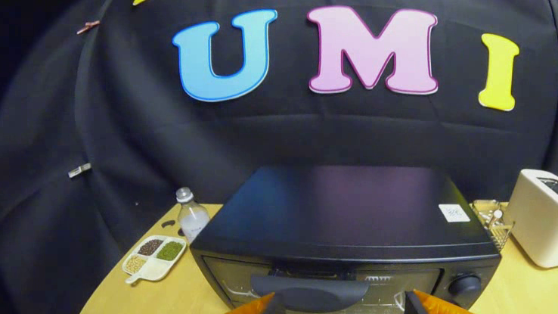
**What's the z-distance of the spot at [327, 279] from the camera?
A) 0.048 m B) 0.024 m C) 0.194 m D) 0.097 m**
C

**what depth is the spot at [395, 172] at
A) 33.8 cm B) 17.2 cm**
A

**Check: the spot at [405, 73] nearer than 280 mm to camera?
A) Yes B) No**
B

